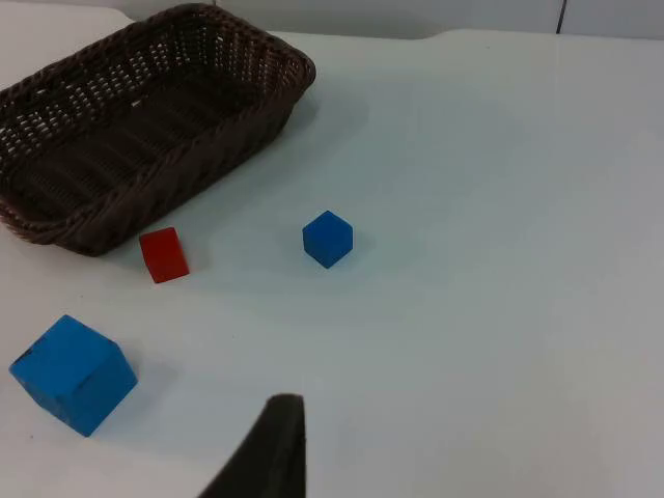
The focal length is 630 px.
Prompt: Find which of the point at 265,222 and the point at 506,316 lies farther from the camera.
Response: the point at 265,222

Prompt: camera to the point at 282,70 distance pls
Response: 23.3 inches

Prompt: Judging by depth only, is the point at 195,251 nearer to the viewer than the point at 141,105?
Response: yes

